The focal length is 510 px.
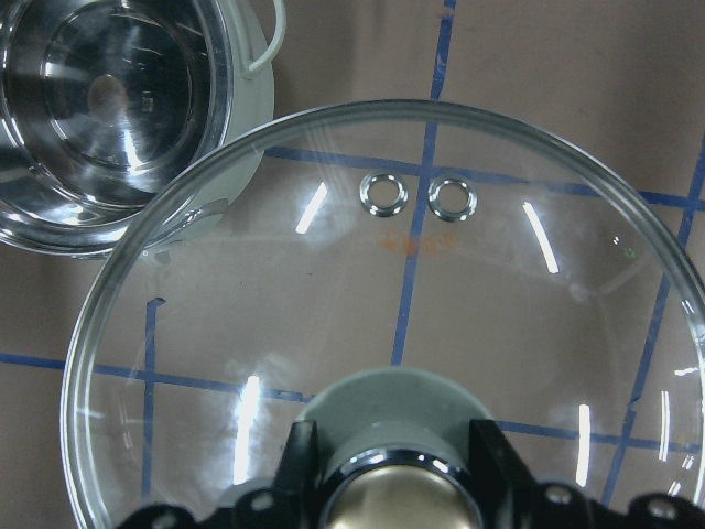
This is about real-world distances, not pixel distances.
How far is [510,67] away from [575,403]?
1.014 feet

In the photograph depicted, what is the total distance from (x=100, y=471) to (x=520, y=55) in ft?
1.385

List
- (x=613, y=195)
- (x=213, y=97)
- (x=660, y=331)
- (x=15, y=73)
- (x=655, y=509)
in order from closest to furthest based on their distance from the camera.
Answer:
(x=655, y=509)
(x=613, y=195)
(x=213, y=97)
(x=15, y=73)
(x=660, y=331)

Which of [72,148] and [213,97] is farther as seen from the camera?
[72,148]

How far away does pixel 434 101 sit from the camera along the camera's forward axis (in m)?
0.184

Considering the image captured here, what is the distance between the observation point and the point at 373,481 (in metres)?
0.124

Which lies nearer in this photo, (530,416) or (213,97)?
(213,97)

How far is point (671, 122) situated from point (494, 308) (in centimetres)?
22.0

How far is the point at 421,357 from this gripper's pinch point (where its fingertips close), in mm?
337

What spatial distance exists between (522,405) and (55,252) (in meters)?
0.431

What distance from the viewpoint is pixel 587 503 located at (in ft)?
0.349

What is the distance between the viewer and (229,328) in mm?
436

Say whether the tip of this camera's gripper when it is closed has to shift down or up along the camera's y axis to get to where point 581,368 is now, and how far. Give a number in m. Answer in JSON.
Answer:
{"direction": "down", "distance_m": 0.033}

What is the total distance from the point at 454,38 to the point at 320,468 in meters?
0.397

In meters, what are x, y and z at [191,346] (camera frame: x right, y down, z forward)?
(-0.139, 0.070, 0.437)

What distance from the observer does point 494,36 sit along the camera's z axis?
43.1cm

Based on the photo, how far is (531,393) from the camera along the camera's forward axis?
50.0cm

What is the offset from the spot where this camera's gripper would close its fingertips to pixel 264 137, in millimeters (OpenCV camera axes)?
(-44, -104, 25)

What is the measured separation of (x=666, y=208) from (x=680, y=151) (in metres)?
0.050

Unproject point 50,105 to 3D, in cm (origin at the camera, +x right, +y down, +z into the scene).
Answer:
(-25.0, -13.1, 41.8)

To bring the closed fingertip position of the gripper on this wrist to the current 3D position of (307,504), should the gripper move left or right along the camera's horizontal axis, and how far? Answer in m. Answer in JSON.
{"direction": "left", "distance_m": 0.022}

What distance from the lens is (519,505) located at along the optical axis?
107mm

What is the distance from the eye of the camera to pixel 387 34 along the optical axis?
17.12 inches

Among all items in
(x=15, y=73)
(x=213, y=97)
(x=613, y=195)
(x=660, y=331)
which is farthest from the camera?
(x=660, y=331)

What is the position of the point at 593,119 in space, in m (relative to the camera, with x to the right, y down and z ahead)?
(0.206, -0.125, 0.441)

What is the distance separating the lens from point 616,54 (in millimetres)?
429

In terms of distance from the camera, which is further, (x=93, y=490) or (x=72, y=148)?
(x=72, y=148)
